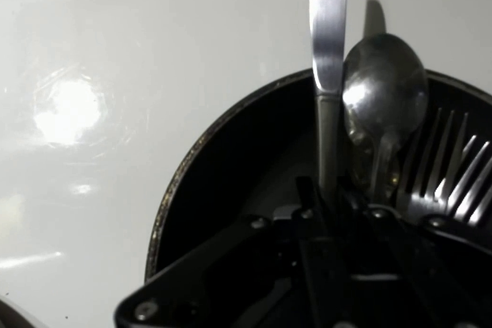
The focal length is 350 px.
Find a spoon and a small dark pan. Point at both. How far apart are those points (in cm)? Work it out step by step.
Spoon: at (385, 80), depth: about 16.3 cm
Small dark pan: at (184, 169), depth: about 15.5 cm
Gap in the image plane: about 10.1 cm
Depth gap = 16.3 - 15.5 = 0.8 cm
Straight-line distance = sqrt(gap in the image plane^2 + depth gap^2) = sqrt(10.1^2 + 0.8^2) = 10.1 cm
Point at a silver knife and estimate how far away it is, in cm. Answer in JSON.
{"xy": [328, 57], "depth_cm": 15.8}
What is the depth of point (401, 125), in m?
0.17
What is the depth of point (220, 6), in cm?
22.2
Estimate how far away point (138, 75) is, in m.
0.21
